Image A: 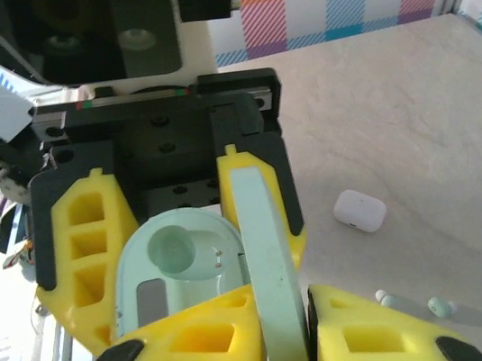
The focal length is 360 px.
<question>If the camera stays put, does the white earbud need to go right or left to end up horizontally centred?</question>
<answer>left</answer>
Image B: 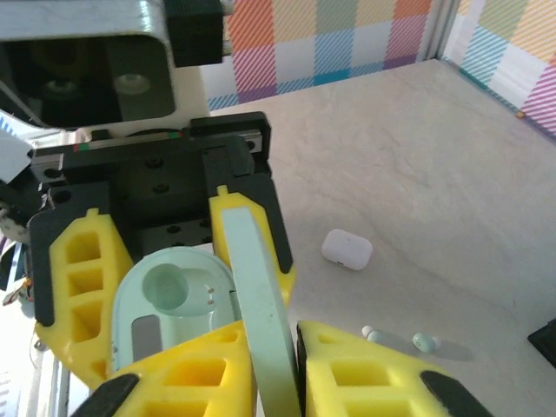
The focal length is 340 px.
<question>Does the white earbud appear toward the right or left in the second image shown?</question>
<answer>right</answer>
